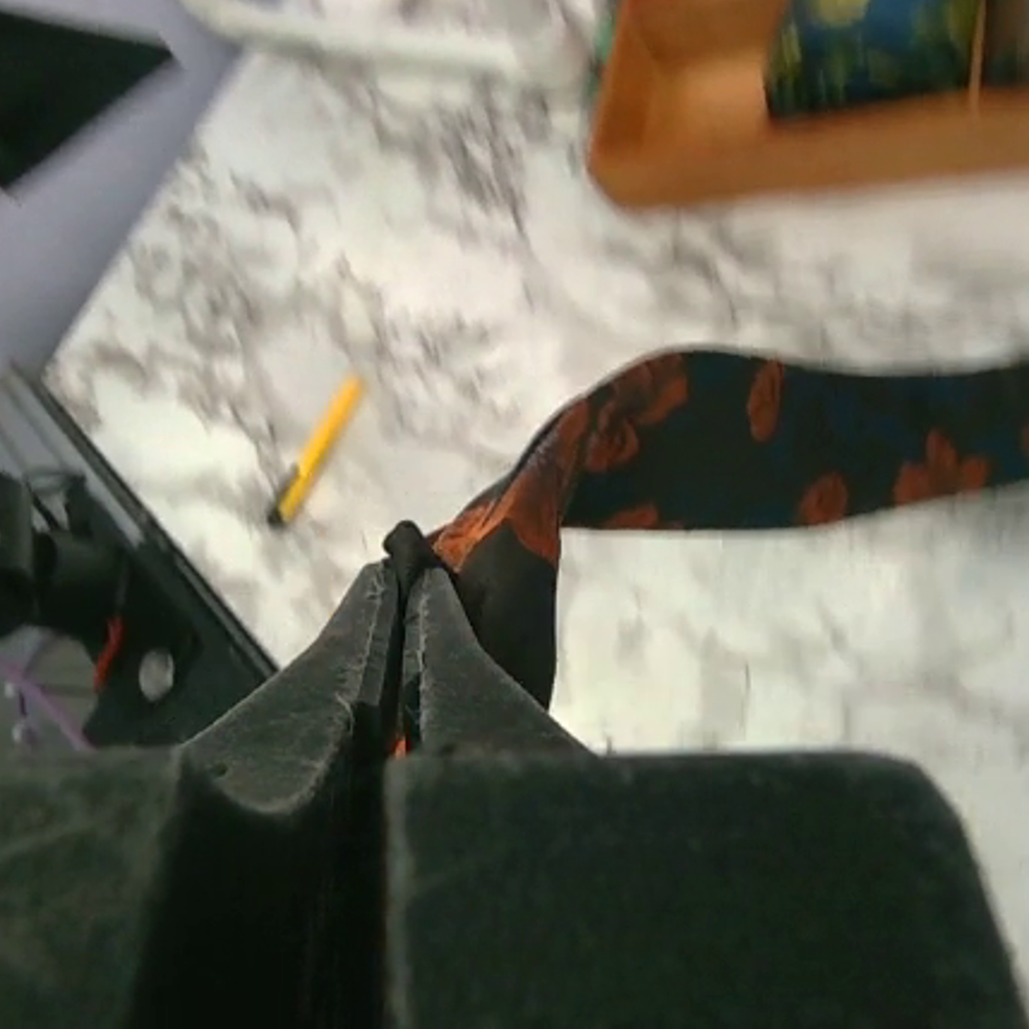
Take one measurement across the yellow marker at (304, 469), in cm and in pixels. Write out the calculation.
Real span ≈ 10.2 cm
Edges: (275, 523), (357, 376)
Apparent span = √((357 − 275)² + (523 − 376)²) = 168 px
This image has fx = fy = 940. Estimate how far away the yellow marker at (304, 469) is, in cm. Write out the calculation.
Distance from the camera = focal length × real span / apparent span = 940 × 10.2 / 168 = 57.1 cm
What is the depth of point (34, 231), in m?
0.776
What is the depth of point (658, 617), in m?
0.422
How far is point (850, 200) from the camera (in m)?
0.431
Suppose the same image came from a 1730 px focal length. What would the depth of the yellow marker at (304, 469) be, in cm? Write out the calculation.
Distance from the camera = focal length × real span / apparent span = 1730 × 10.2 / 168 = 105.0 cm
